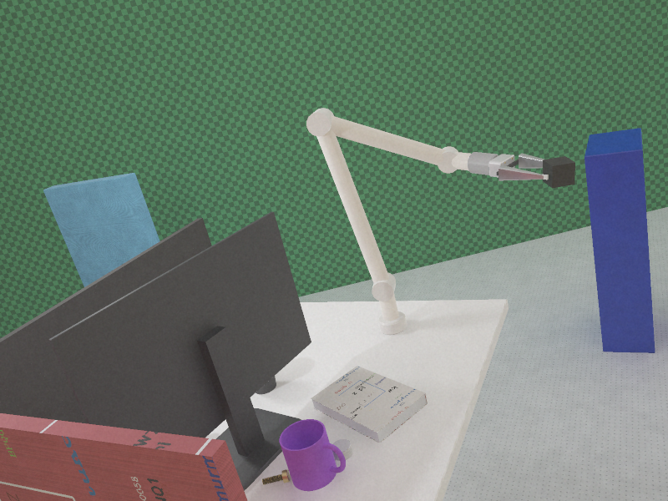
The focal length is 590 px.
Along the camera's viewing axis, the mug seen at (312, 459) is 105 cm out.
Seen from the camera, the cube seen at (559, 171) lies at a depth of 129 cm.
Between point (276, 284) and the bolt seen at (278, 478), the one that comes first in depth is the bolt seen at (278, 478).
